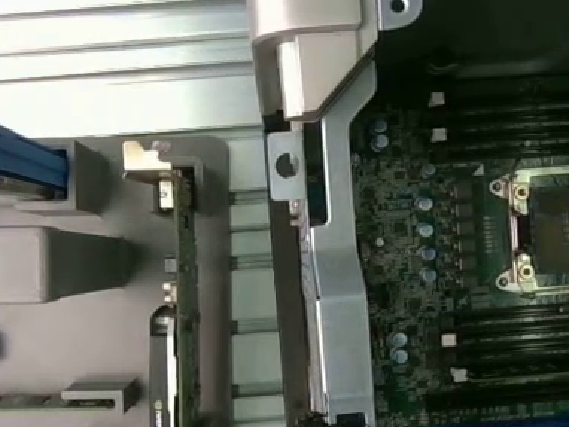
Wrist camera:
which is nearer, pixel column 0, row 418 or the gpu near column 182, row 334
The gpu near column 182, row 334

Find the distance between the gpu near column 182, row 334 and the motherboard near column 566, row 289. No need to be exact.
22 cm

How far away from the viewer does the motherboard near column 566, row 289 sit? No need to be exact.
34 cm

